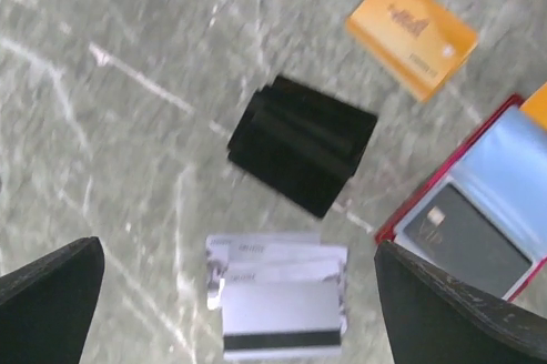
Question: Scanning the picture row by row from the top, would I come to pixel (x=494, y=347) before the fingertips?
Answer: no

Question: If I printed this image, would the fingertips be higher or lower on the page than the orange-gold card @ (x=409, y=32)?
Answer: lower

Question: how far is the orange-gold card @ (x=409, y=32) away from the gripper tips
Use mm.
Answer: 289

